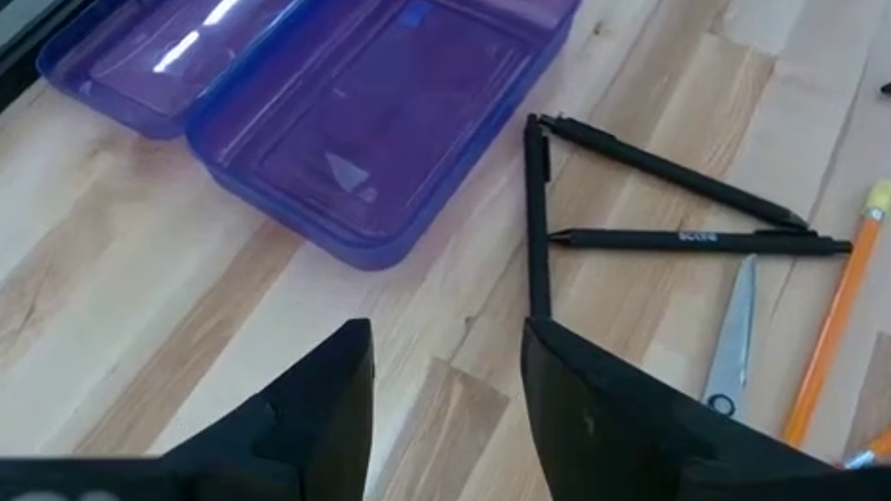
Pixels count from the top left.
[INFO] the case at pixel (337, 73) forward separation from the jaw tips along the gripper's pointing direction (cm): 29.2
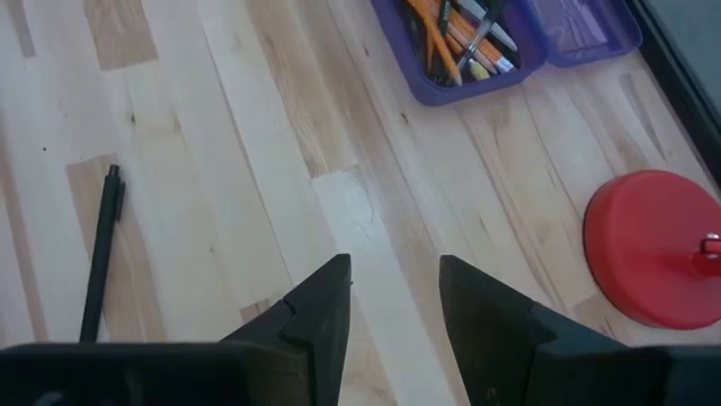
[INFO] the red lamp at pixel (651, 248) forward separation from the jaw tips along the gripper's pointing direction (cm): 19.3
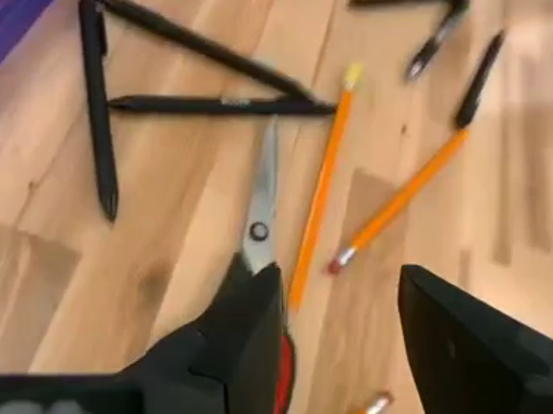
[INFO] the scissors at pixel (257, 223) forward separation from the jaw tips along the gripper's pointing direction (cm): 15.3
